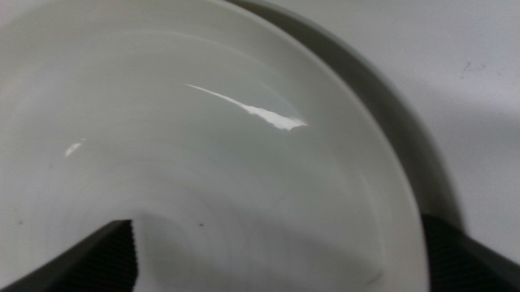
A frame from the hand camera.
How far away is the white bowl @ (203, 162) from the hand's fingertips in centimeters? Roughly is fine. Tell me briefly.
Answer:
That's about 4 centimetres.
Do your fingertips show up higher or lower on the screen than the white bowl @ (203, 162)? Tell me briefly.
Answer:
In the image, the fingertips appear lower than the white bowl @ (203, 162).
